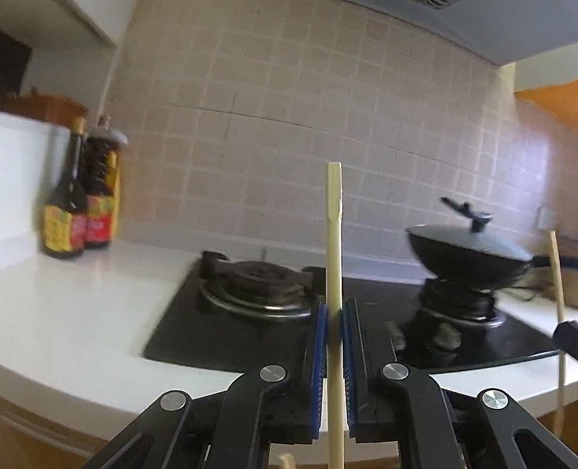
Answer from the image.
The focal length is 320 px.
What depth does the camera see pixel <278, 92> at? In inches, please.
30.1

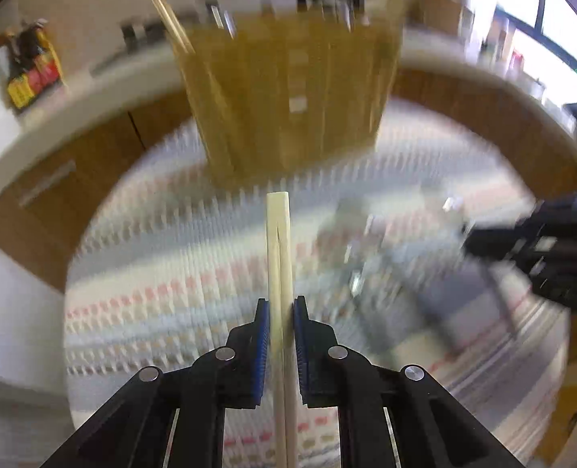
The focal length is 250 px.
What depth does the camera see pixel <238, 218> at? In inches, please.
8.5

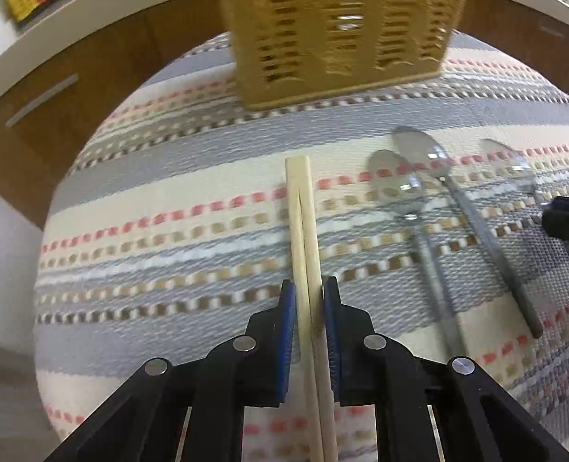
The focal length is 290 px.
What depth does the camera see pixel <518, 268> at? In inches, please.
5.2

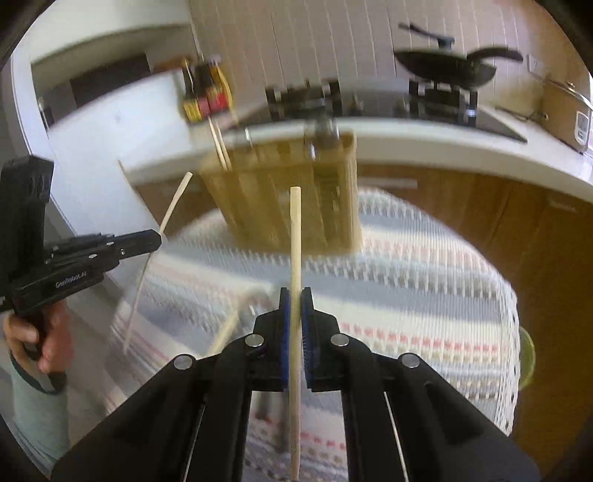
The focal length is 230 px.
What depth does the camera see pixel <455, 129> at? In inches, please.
12.2

